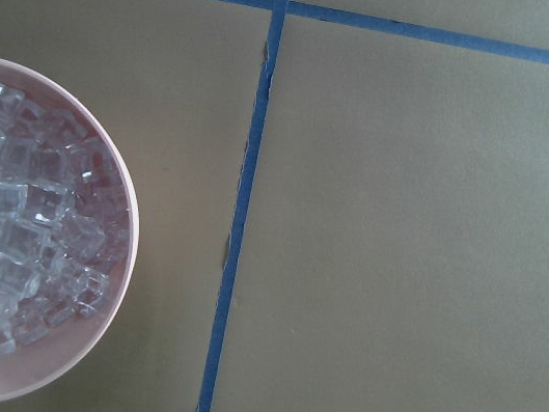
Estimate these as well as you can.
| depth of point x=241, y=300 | 0.374 m. |
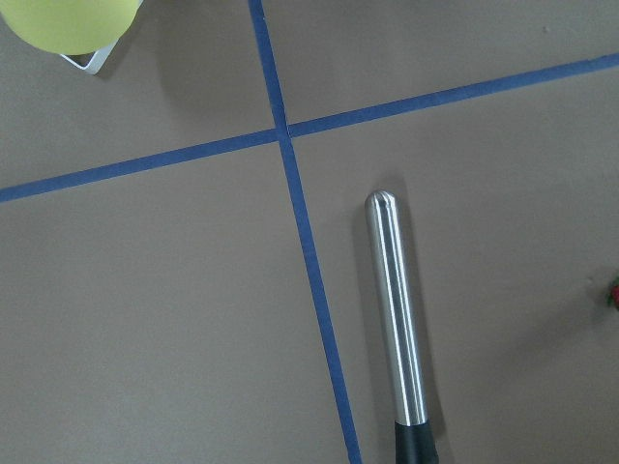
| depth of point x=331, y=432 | 0.355 m. |
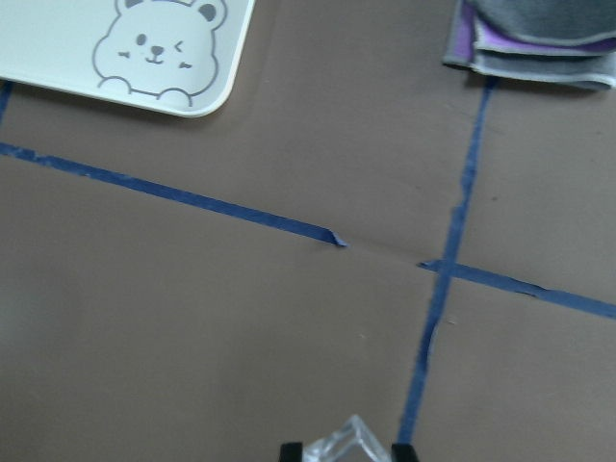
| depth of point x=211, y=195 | 0.352 m. |
